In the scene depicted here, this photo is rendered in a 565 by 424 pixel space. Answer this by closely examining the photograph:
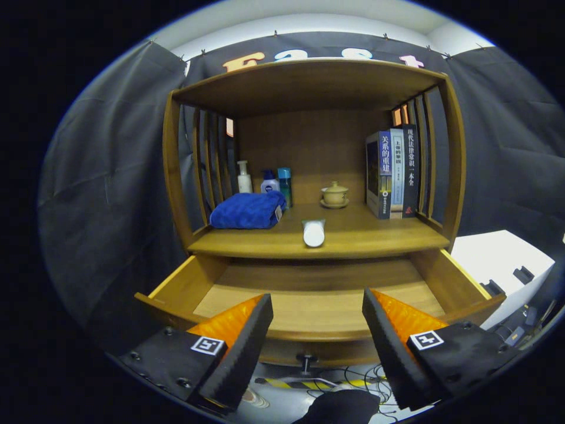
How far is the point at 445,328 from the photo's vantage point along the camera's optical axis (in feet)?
0.16

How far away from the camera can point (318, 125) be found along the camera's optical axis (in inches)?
22.03

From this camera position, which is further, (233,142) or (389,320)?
(233,142)

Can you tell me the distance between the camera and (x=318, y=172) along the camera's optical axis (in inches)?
23.64

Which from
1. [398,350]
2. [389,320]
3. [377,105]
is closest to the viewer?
[398,350]

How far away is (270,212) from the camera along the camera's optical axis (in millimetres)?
477

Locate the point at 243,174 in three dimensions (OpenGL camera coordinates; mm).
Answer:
(-129, 139, -615)

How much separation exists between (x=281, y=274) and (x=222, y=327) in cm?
39.9

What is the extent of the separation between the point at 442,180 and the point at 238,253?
0.86 meters

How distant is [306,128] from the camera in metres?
0.57

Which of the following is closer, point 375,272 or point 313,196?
point 375,272

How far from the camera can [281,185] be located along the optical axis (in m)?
0.61

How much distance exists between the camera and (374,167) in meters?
0.44

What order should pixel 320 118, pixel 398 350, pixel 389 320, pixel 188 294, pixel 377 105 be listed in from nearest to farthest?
pixel 398 350, pixel 389 320, pixel 188 294, pixel 377 105, pixel 320 118

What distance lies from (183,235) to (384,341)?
1.379ft

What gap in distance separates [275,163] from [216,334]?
0.60 meters

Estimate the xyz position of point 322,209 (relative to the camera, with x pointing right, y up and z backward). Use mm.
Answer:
(118, 9, -566)

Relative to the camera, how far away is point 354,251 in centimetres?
32.0

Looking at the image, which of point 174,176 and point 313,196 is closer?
point 174,176

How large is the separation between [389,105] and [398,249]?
0.47 m

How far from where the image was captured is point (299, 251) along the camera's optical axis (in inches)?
13.70

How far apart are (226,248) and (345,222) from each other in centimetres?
28.3

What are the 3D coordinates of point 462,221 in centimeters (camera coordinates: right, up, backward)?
(101.7, -4.7, -74.6)
